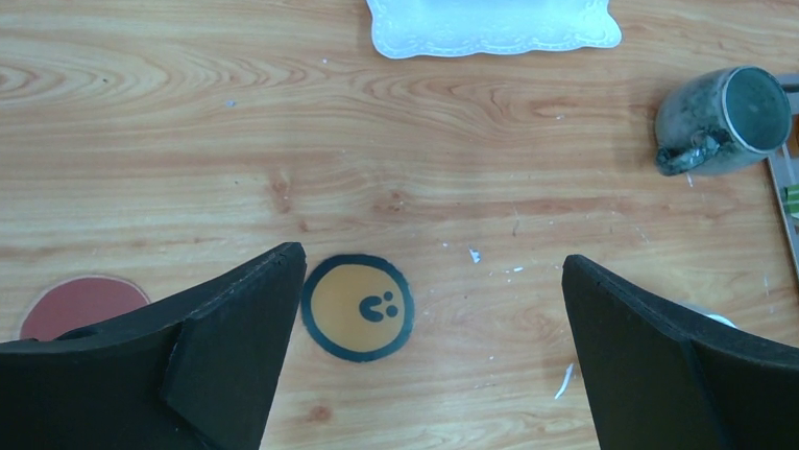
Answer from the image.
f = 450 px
Q: how far forward must the claw go to be level with the red coaster at column 87, row 299
Use millimeters.
A: 60
Q: Would the gripper have to move left or right to meet the yellow smiley coaster at column 357, row 303?
A: left
Q: How far is the dark mug at column 723, row 125 from where the fingertips are in millimeters?
A: 346
